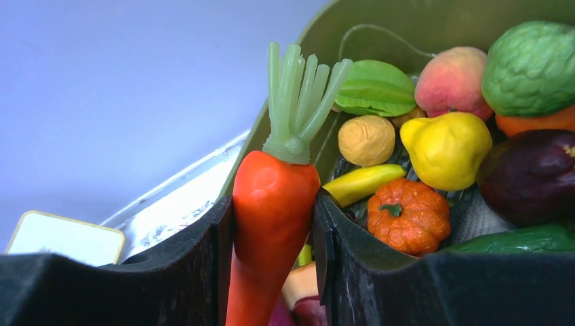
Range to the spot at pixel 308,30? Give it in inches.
12.1 in
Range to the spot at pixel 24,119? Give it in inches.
17.3 in
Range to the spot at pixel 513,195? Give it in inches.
8.5 in
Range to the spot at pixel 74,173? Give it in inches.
22.7 in
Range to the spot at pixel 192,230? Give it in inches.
3.8 in
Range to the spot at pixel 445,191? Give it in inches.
11.7 in
